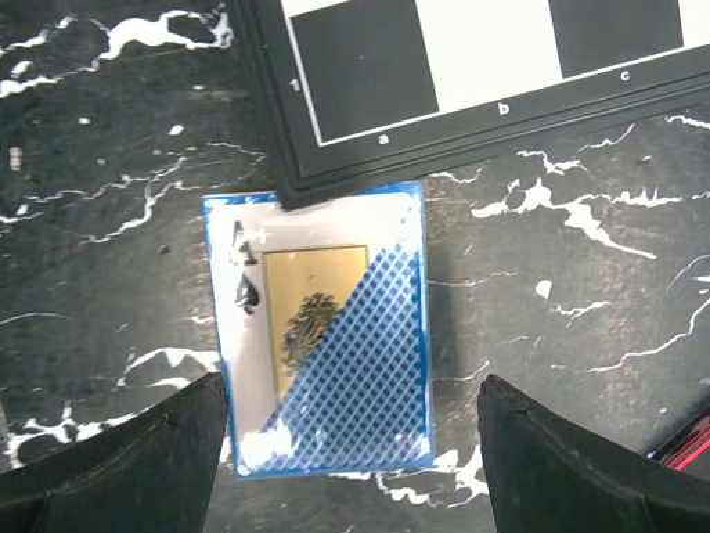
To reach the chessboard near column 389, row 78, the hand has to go right.
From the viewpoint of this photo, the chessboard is 15 cm away.
